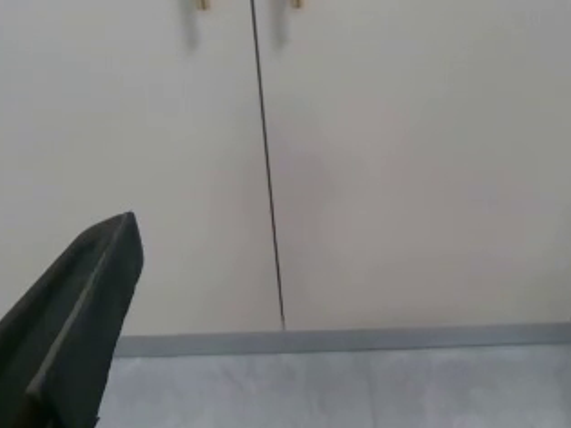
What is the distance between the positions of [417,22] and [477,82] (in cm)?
9.0

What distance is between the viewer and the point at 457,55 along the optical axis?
0.566m

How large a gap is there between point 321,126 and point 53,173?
29.5 centimetres

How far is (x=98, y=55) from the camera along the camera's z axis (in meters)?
0.571

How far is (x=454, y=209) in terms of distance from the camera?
68.8 cm

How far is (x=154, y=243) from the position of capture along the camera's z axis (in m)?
0.727

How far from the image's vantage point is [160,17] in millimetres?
546

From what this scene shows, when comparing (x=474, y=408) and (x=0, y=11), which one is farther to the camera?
(x=474, y=408)

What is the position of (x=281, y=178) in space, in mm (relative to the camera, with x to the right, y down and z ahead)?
(-3, -39, 660)

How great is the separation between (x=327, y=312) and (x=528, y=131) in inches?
14.10

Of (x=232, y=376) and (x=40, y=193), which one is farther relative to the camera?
(x=232, y=376)

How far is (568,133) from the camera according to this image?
0.619 meters

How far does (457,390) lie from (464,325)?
0.364ft

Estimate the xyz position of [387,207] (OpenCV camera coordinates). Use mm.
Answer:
(119, -8, 686)

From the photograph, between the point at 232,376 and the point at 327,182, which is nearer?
the point at 327,182

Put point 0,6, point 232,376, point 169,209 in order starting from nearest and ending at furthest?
1. point 0,6
2. point 169,209
3. point 232,376

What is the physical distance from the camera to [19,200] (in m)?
0.679

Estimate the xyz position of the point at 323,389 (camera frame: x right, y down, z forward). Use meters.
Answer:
(0.058, 0.266, 0.881)

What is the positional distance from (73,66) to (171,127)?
10.6 centimetres

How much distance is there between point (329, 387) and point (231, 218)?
34.4 cm

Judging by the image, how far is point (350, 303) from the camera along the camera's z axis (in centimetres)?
79.7

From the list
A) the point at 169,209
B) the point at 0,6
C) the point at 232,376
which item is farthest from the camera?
the point at 232,376

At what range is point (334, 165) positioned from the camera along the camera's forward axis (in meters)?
0.649
